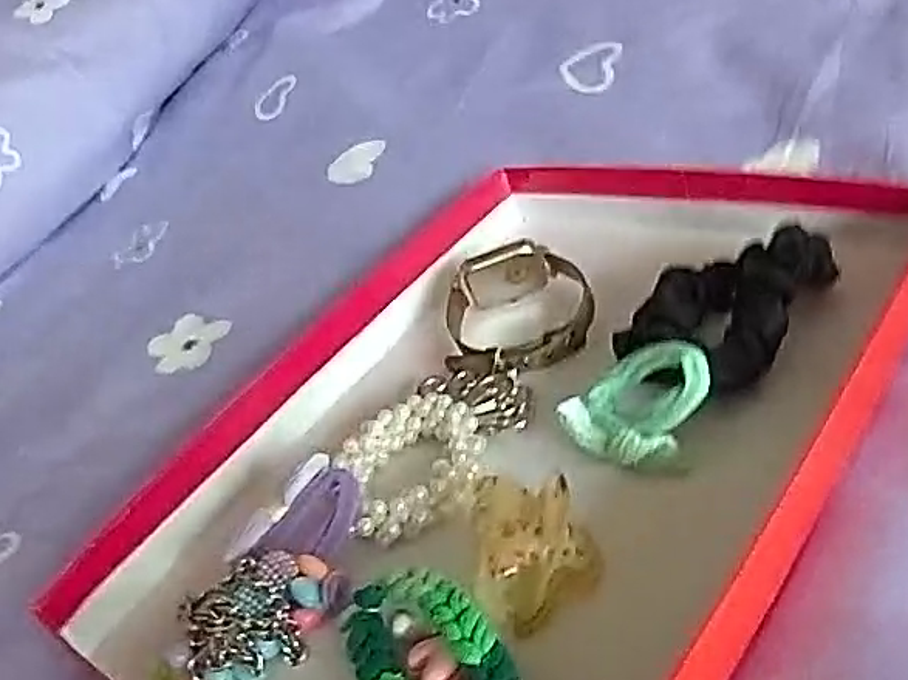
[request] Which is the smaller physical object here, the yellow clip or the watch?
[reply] The yellow clip
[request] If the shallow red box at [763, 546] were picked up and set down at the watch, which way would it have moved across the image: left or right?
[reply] Left
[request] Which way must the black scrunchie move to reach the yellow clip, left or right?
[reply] Left
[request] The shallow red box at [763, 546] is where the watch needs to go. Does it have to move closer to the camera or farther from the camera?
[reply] Closer
